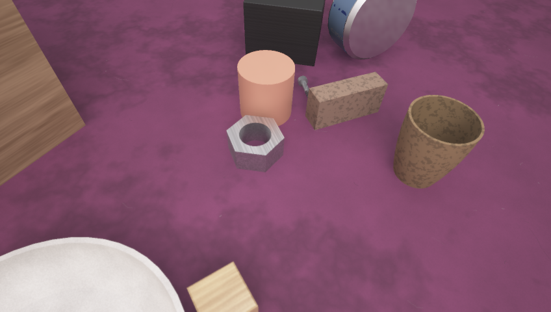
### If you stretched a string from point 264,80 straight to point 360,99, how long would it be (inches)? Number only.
3.3

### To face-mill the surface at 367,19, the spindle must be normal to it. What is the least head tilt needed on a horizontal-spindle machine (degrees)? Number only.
0

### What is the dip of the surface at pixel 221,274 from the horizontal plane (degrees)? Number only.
0

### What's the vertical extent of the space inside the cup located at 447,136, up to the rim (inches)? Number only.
1.9

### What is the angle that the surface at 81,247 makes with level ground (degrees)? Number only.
79

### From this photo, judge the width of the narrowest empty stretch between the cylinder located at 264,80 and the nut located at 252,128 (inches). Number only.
0.3

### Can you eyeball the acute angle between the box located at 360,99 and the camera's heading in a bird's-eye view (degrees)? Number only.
65

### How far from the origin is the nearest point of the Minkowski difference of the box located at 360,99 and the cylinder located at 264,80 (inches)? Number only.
0.5

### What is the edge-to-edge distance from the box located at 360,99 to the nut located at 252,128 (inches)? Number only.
1.4

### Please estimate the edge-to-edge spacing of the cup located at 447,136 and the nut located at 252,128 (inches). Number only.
3.2

